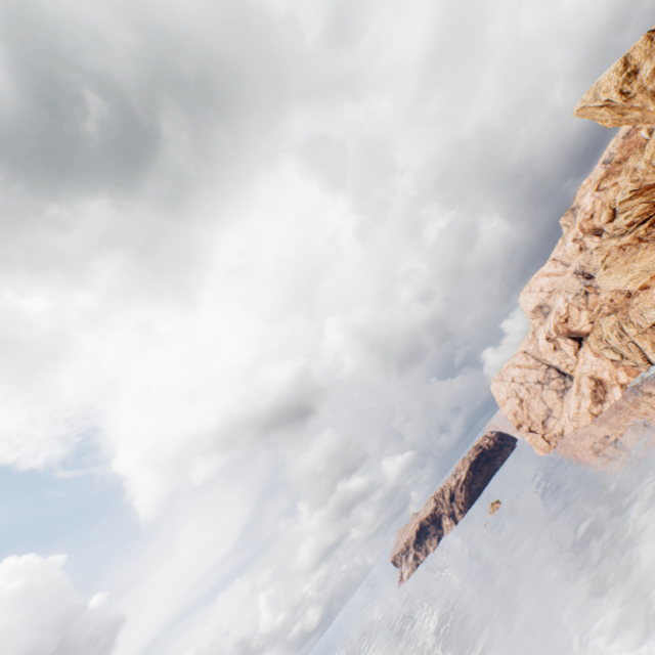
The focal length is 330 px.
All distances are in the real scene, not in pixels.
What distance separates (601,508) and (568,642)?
25.9 meters

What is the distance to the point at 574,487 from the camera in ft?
254

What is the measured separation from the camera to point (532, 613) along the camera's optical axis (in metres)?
57.8

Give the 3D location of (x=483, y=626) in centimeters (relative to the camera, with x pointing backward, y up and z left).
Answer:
(-6950, -6353, -3312)

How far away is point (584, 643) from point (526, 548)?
124 feet

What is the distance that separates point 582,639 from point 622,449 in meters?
41.6

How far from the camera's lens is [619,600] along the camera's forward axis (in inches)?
1708

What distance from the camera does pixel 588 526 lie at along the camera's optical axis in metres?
61.2

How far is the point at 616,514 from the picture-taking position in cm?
5650

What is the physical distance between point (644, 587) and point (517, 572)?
3856 centimetres

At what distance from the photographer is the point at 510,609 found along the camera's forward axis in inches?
2564

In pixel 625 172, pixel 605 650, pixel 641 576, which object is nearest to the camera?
pixel 605 650

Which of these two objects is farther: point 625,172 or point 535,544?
point 535,544

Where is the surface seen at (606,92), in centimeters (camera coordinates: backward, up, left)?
(-5197, 3727, -4425)

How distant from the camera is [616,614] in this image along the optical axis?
1662 inches

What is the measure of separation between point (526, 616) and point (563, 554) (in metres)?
13.2

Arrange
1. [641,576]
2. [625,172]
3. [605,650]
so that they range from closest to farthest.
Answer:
[605,650], [641,576], [625,172]

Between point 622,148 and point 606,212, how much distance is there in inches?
626

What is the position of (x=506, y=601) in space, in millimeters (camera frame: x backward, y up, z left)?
(-68688, -57418, -37456)

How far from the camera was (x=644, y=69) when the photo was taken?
46938 millimetres

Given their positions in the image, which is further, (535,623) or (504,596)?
(504,596)

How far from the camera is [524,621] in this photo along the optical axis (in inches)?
2295

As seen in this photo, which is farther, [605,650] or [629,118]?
[629,118]
